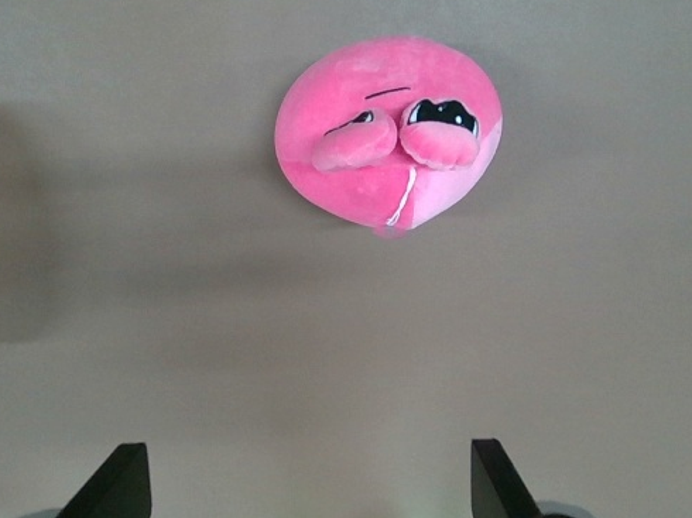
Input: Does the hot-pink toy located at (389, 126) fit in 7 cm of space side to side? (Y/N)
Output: N
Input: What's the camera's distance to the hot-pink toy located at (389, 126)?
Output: The picture puts the hot-pink toy located at (389, 126) at a depth of 35.7 cm.
